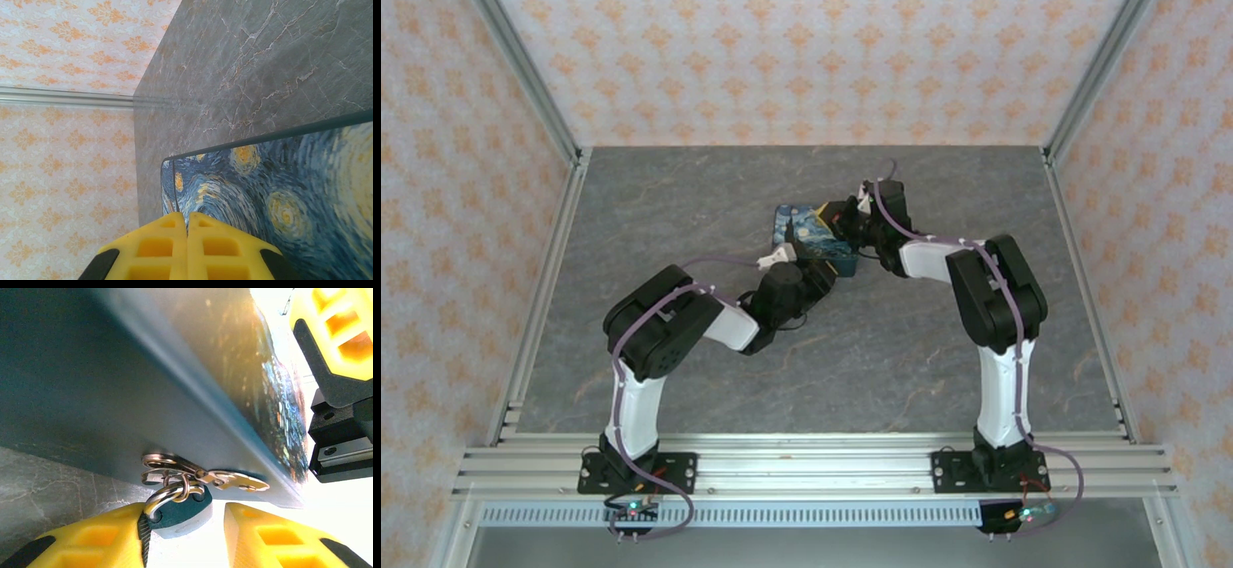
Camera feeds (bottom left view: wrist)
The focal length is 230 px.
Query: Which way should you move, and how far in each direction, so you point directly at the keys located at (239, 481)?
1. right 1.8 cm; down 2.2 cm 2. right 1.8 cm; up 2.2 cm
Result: 2
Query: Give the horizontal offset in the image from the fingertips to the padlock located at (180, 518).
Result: left 0.2 cm
